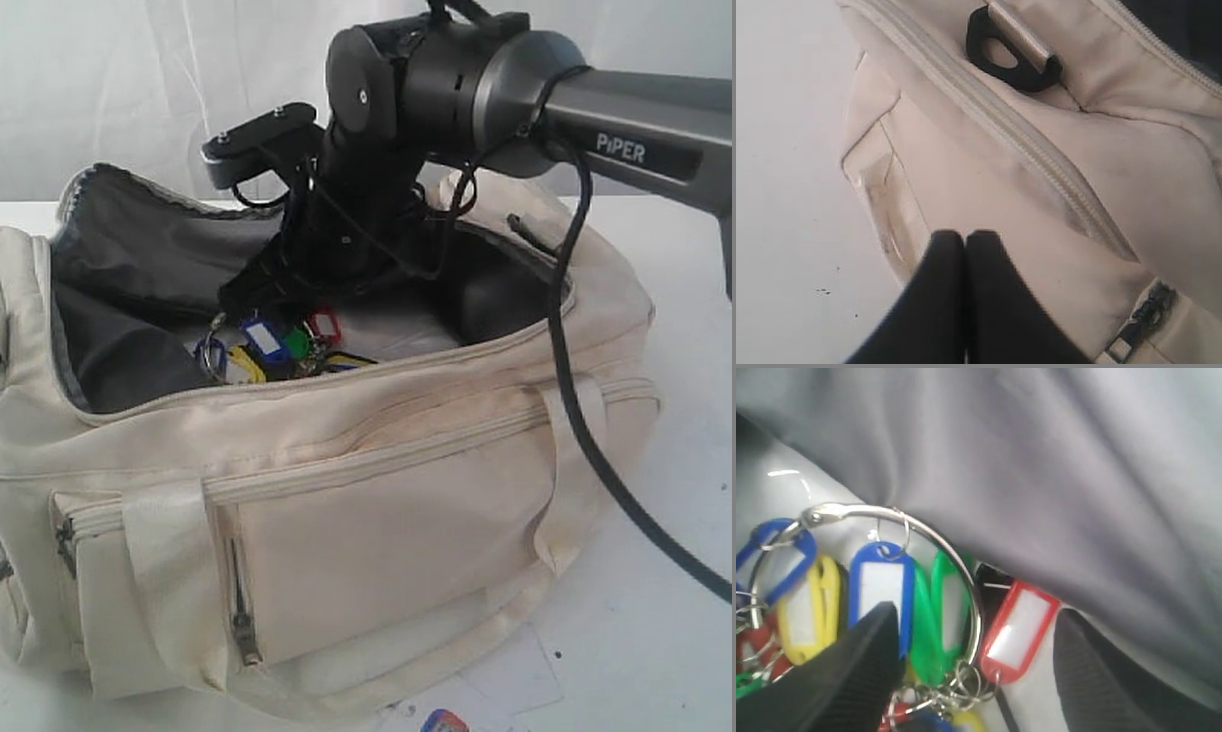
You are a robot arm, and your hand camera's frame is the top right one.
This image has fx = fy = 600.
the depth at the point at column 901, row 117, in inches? The camera is 16 in from the point at column 901, row 117.
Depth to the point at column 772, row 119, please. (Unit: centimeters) Somewhere near 46 cm.
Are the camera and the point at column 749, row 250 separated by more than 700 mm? Nope
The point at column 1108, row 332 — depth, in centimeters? About 29 cm from the camera.
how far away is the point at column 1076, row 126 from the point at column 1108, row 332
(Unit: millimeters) About 121 mm, straight-line.
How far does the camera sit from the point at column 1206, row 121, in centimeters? Approximately 21 cm.
